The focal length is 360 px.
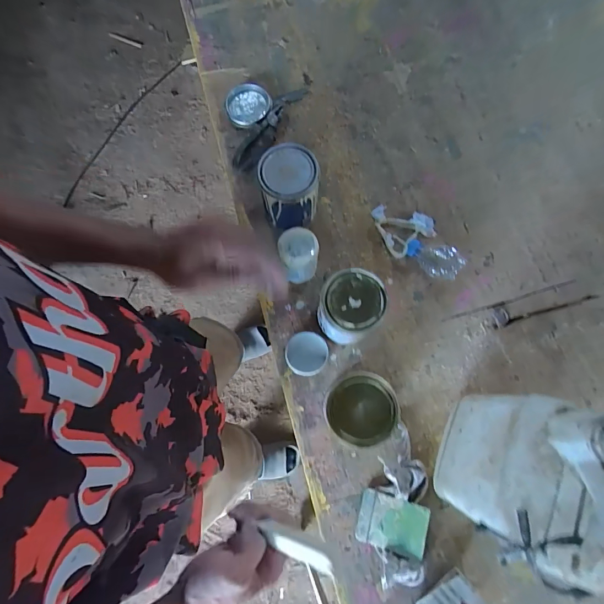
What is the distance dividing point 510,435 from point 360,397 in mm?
205

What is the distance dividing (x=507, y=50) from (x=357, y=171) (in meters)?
0.506

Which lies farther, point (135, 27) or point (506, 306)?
point (135, 27)

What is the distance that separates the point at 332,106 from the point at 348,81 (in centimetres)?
12.0

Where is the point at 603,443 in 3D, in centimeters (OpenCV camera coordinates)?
(29.9, 14.0, 36.2)

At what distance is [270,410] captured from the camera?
1.469 metres

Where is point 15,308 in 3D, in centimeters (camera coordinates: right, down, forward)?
(-18.6, 0.4, 23.7)

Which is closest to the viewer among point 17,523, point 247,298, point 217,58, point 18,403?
point 17,523

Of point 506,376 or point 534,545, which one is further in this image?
point 506,376

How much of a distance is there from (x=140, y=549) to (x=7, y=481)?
32.6 cm

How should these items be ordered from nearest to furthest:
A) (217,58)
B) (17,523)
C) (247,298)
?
(17,523) → (217,58) → (247,298)

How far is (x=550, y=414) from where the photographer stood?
411 millimetres

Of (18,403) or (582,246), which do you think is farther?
(582,246)

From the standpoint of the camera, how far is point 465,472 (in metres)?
0.523

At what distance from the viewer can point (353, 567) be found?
604mm

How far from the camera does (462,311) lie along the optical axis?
711 mm

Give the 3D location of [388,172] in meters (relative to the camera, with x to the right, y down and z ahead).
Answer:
(0.183, -0.274, 0.773)

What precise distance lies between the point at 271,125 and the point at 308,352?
502 mm

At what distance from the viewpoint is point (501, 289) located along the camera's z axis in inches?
28.19

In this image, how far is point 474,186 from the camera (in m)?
0.774

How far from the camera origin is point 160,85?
1789 millimetres

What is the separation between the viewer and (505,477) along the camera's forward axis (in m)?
0.426

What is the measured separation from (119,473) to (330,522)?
1.501ft
